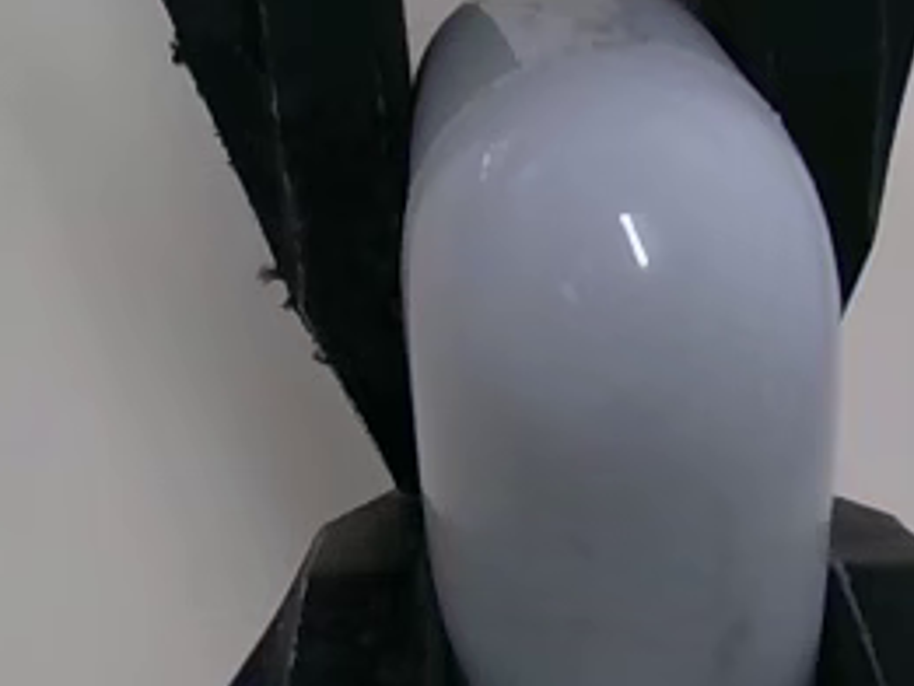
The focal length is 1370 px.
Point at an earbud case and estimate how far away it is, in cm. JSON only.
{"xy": [621, 558], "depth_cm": 6.5}
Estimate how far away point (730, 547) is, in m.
0.066
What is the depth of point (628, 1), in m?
0.076
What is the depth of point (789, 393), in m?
0.066
